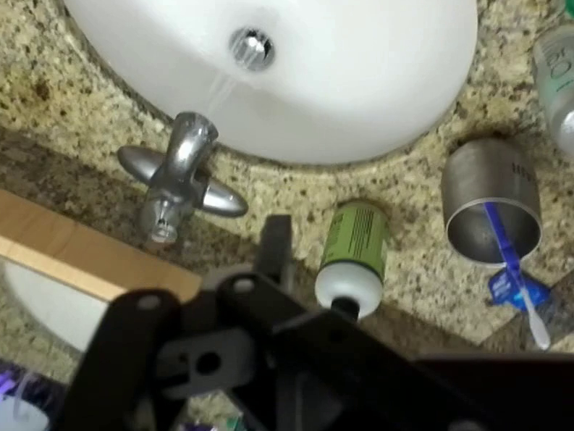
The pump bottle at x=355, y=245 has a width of 2.5 inches.
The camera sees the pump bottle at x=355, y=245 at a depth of 21.2 inches.
